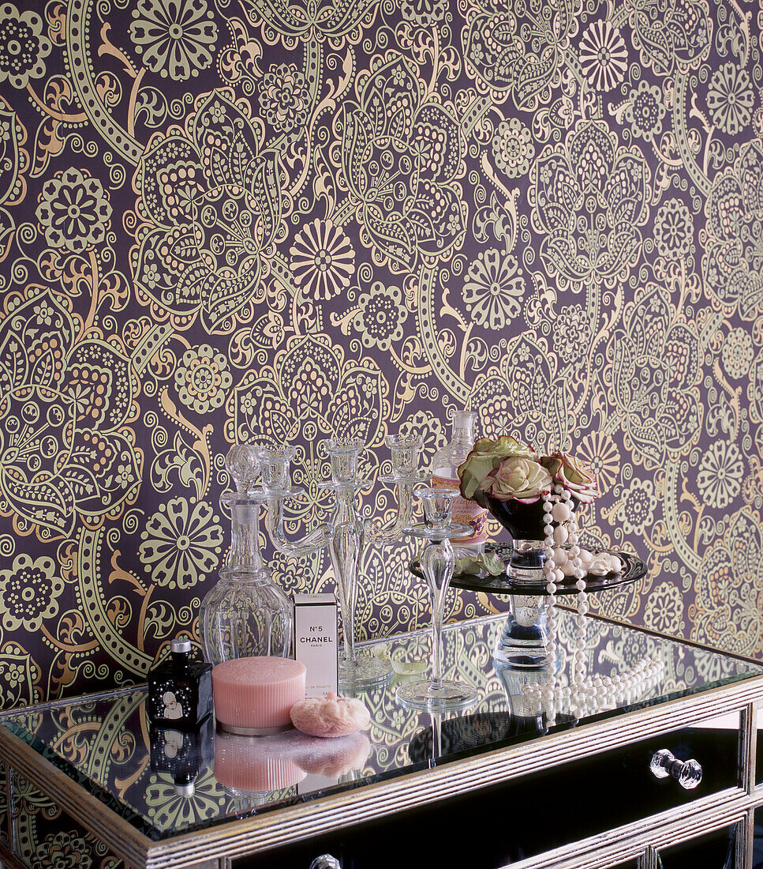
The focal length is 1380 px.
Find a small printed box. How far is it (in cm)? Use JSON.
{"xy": [317, 641], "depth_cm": 138.1}
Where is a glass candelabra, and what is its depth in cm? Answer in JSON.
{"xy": [345, 529], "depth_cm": 146.9}
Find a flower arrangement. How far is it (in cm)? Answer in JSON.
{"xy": [521, 472], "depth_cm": 147.2}
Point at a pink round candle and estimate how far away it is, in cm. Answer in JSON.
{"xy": [257, 694], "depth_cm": 129.4}
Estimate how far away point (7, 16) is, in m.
1.38
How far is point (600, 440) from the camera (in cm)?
187.7
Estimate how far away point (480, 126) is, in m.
1.72
